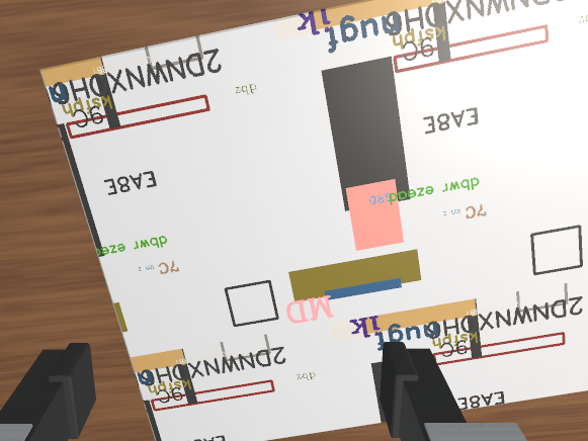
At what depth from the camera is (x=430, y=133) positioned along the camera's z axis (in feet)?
0.807

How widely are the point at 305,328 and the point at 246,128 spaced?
0.318 ft

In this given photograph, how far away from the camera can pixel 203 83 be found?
0.237 metres

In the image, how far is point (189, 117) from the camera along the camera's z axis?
0.792ft

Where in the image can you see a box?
[347,205]

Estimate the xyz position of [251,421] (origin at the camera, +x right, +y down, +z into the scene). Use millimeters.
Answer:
(-21, 100, 289)

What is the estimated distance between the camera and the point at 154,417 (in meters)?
0.287

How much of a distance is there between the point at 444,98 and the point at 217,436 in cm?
19.4

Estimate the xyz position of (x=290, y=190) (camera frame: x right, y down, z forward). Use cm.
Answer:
(-0.1, -1.3, 25.2)

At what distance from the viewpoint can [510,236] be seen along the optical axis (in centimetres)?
26.1

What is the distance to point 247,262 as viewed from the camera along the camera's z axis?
0.262m

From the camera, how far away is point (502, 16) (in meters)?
0.232

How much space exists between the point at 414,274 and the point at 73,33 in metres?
0.205

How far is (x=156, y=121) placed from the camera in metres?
0.242

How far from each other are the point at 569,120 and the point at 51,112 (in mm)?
248
